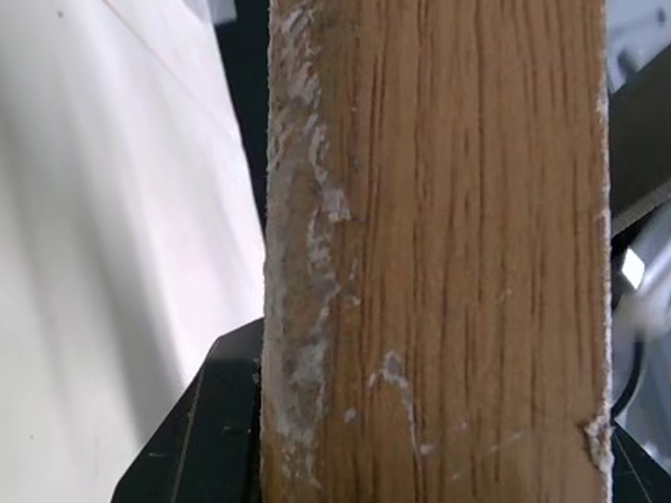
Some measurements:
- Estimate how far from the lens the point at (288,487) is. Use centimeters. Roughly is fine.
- Around 6 centimeters
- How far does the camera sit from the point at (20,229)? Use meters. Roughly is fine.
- Around 0.24 meters
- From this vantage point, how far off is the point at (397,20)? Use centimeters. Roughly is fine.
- Around 6 centimeters
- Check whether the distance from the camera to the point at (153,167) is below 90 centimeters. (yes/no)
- Yes
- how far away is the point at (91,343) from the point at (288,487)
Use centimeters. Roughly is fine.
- Around 23 centimeters
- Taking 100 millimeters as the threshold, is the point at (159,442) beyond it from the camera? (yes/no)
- No
